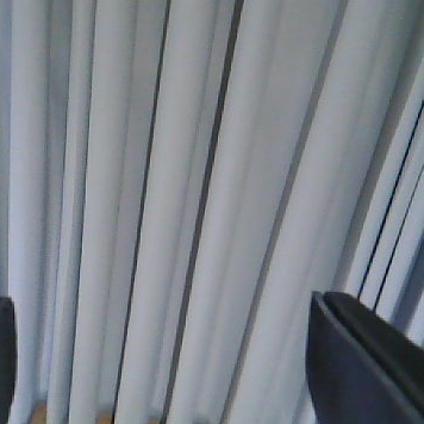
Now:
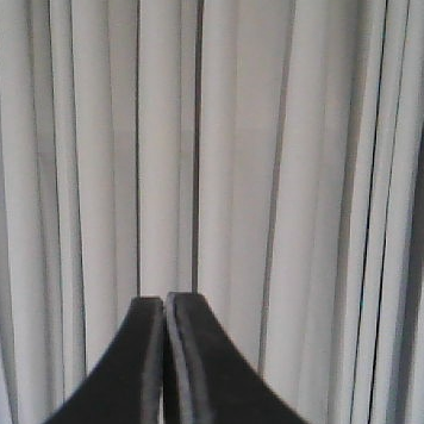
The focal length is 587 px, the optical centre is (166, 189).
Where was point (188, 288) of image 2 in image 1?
[190, 242]
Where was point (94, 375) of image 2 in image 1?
on the gripper
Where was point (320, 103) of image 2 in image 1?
[363, 78]
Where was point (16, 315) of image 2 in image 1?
[13, 247]
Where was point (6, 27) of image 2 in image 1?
out of view
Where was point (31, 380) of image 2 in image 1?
[24, 307]
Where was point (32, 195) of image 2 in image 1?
[39, 133]
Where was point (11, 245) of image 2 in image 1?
[13, 181]
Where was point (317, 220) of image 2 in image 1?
[334, 196]
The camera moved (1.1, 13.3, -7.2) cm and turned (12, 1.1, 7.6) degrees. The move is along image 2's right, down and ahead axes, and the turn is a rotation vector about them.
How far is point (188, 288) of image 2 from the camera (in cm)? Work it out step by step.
Match in image 1: (190, 242)
Lens distortion: small
With the camera's turn undone = (190, 242) rotated by (-12, -1.1, -7.6) degrees = (195, 367)
Parallax in y = 367 - 288 = 79 px
Pixels from centre = 367 - 189 = 178 px
Depth = (focal length * move down - pixels from centre * move ahead) / parallax = (587 * 13.3 - 178 * (-7.2)) / 79 = (7807.1 - (-1281.6)) / 79 = 9088.7 / 79 = 115.0 cm
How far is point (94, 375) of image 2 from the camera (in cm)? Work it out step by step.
Match in image 1: it moves with the camera, so can't triangulate
Depth ≈ 8.5 cm
